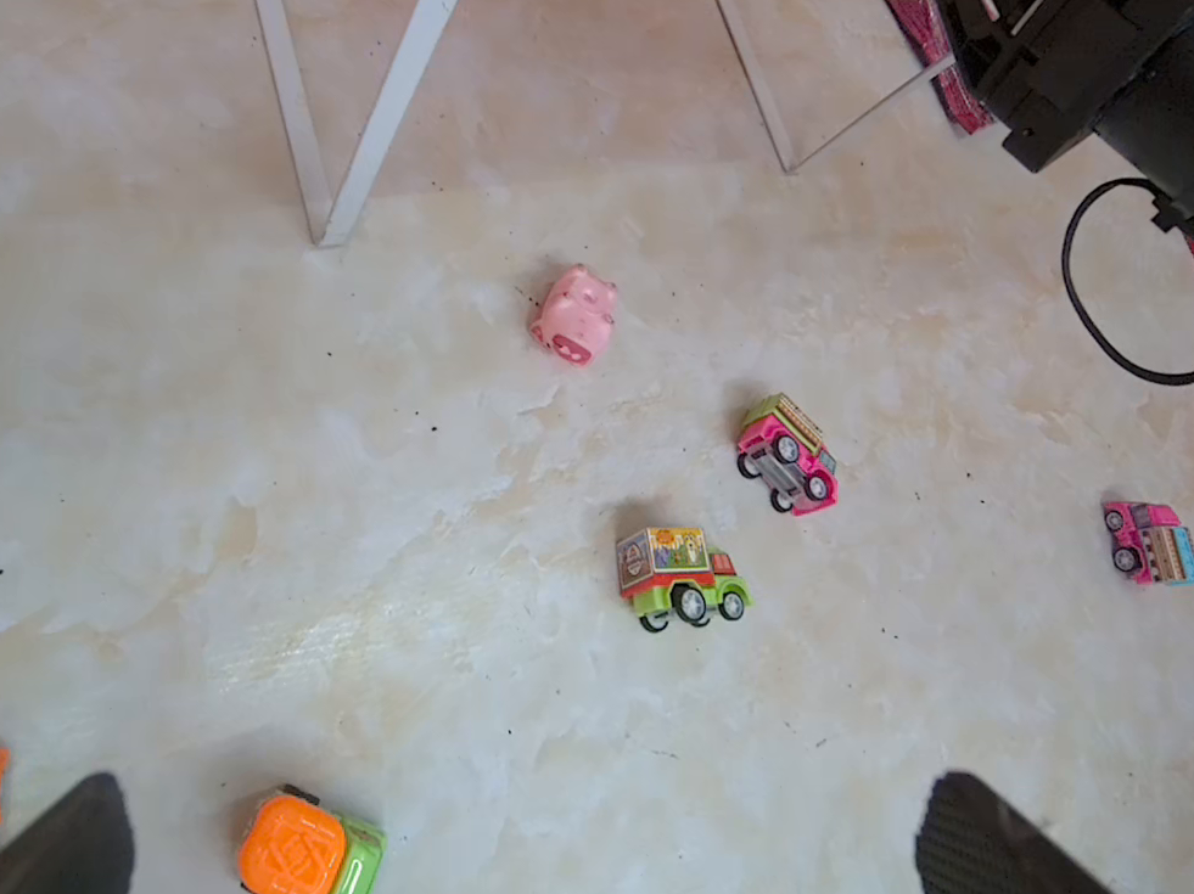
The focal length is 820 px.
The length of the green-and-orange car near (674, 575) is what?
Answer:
Roughly 50 mm at its longest.
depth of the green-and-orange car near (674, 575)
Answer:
337 mm, roughly.
